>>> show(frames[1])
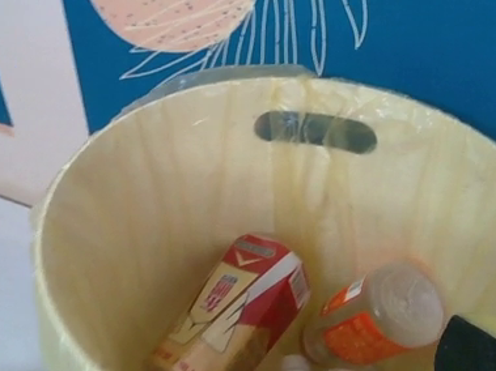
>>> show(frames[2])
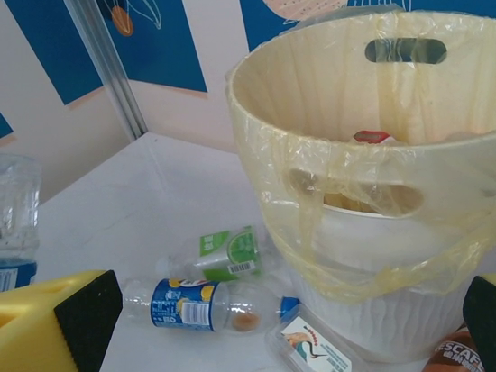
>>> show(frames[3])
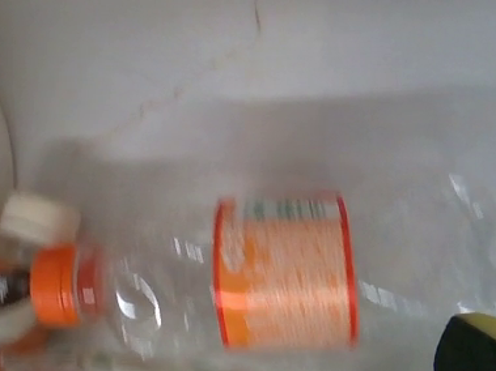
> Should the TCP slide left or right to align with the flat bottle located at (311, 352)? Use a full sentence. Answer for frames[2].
Compared with the jaws, the flat bottle located at (311, 352) is off to the right.
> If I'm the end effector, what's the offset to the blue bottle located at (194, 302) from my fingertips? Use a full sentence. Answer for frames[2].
Expressed in the hand's own frame, the displacement to the blue bottle located at (194, 302) is 109 mm left, 253 mm down and 219 mm forward.
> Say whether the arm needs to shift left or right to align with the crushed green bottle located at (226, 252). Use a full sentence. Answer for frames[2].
The crushed green bottle located at (226, 252) is positioned to the gripper's left.
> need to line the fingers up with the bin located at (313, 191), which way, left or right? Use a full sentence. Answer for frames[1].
Horizontally, the bin located at (313, 191) is offset from the gripper to the right.
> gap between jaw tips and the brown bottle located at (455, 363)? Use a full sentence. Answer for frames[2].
Distance from the claw tips to the brown bottle located at (455, 363) is estimated at 309 mm.
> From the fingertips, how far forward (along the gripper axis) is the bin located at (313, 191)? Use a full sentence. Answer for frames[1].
The forward offset of the bin located at (313, 191) from the gripper's fingertips along the gripper's pointing direction is 281 mm.
